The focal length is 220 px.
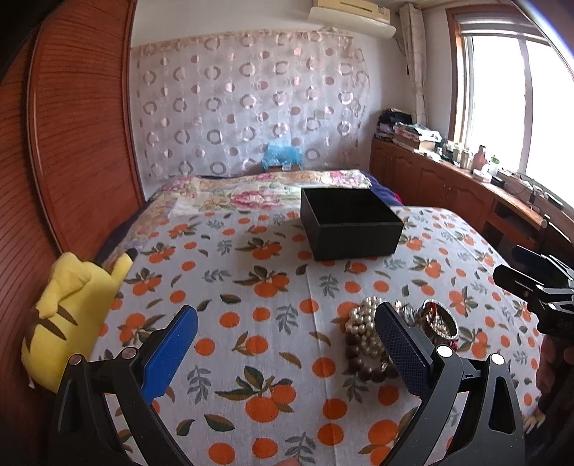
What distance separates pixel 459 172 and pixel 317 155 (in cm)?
136.7

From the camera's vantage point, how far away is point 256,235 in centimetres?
34.7

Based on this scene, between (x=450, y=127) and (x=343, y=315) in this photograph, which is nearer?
(x=343, y=315)

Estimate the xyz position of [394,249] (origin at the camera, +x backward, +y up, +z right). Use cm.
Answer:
(-30.1, -0.8, 16.1)

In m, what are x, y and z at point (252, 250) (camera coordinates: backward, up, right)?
(-0.317, -0.009, -0.049)

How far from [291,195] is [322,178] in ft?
1.14

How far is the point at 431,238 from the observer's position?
0.35 m

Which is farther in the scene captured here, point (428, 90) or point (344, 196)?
point (428, 90)

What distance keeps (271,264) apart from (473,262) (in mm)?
355

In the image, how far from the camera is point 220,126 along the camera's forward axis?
1.77 m

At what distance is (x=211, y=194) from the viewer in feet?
4.04

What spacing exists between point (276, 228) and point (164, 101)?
80.96 inches

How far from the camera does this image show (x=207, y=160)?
6.349ft

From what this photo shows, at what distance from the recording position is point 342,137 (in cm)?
199.0

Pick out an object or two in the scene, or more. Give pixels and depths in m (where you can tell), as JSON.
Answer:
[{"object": "yellow plush toy", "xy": [68, 308]}, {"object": "open black box", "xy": [350, 224]}, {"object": "wooden wardrobe", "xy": [65, 143]}, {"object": "floral quilt", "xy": [258, 190], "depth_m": 1.277}]

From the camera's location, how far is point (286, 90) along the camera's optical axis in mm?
1690

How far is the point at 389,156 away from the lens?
1858 mm
